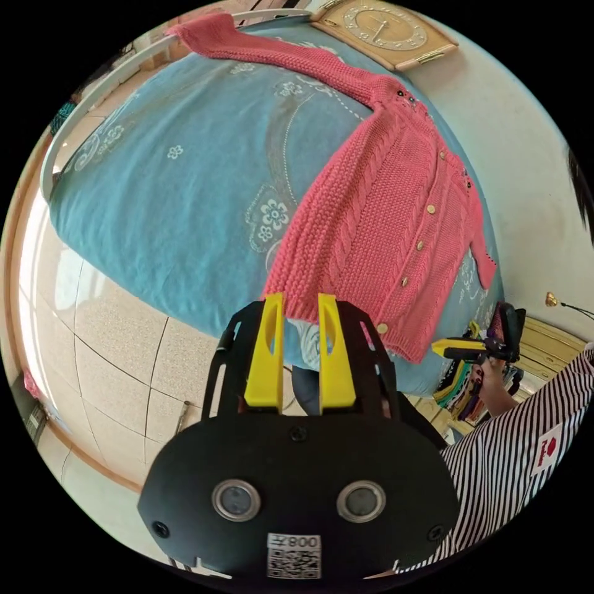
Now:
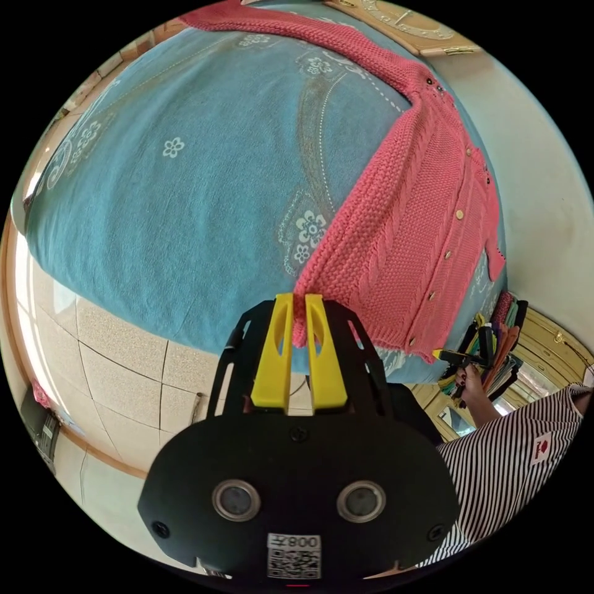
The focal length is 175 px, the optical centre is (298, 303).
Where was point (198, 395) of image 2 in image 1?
[185, 403]
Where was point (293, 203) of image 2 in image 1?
[259, 193]
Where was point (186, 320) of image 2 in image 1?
[166, 283]
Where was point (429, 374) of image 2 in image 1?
[421, 383]
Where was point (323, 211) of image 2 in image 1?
[284, 200]
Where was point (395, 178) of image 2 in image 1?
[350, 171]
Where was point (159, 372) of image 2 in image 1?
[149, 376]
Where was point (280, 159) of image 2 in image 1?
[251, 161]
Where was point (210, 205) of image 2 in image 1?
[196, 193]
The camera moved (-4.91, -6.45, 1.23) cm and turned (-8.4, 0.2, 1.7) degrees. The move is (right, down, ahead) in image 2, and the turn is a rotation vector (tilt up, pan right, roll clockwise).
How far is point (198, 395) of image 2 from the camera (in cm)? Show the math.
Match in image 1: (185, 403)
Lens distortion: too large to triangulate
Depth by eye: about 84.0 cm
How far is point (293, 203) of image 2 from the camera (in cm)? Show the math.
Match in image 1: (259, 193)
Lens distortion: too large to triangulate
Depth by eye: about 15.7 cm
